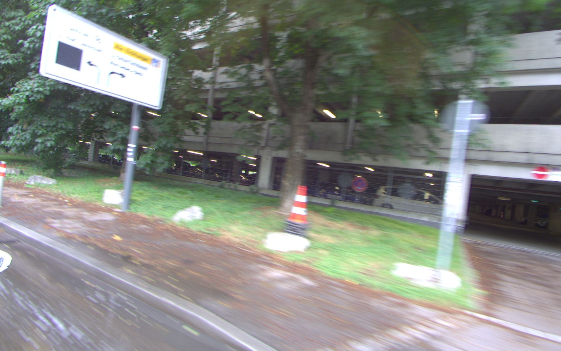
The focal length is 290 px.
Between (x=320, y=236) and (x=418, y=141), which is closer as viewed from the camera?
(x=320, y=236)

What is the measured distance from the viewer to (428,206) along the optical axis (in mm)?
15022

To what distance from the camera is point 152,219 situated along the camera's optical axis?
6857mm

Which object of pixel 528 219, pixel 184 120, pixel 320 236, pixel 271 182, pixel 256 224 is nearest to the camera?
pixel 320 236

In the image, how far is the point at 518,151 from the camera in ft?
29.8

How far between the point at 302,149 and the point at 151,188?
21.7 ft

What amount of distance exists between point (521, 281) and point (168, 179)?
16.1 metres

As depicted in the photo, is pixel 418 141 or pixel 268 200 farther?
pixel 268 200

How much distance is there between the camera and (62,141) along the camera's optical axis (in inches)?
458

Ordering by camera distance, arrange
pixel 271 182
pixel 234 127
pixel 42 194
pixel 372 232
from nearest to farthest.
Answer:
pixel 372 232, pixel 42 194, pixel 271 182, pixel 234 127

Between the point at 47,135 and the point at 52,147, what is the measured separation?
215 centimetres

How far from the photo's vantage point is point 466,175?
987 centimetres

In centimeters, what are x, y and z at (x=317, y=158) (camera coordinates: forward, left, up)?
(1266, -155, 105)

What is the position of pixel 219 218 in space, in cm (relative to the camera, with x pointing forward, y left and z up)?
(735, 159, -87)

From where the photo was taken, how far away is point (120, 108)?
10.5 metres

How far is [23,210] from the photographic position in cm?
638

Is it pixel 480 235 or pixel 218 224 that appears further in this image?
pixel 480 235

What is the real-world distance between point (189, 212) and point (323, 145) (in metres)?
7.08

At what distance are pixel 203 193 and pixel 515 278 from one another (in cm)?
1001

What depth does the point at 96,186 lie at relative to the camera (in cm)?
1063

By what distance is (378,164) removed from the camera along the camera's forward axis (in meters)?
11.3

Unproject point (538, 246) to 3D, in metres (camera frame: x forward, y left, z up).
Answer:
(10.83, -9.65, -2.28)

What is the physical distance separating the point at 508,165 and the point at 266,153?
940 cm
